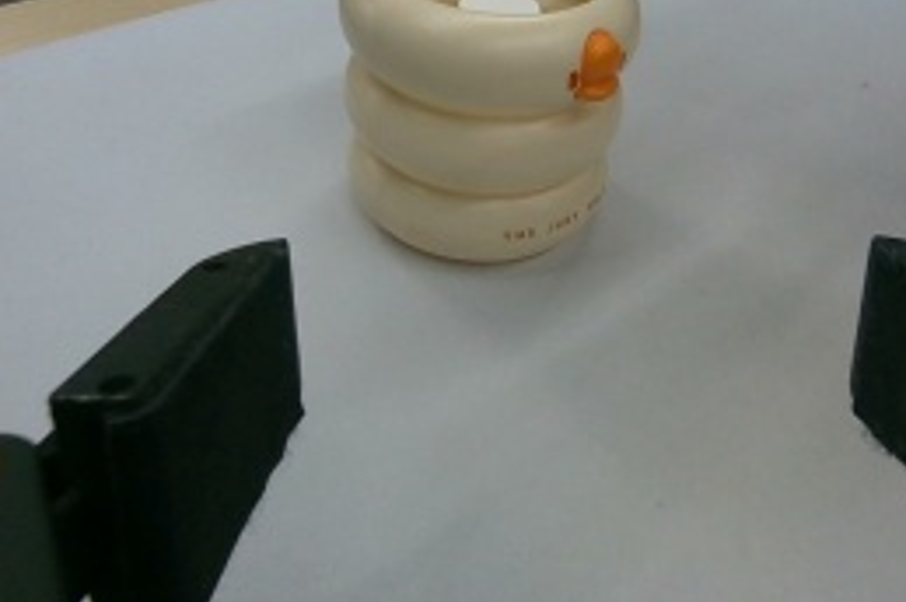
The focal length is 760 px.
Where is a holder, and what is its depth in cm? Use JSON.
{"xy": [491, 89], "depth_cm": 22.9}
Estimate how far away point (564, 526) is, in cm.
21.0
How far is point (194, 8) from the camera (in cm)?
41.4
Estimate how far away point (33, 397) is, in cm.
22.4
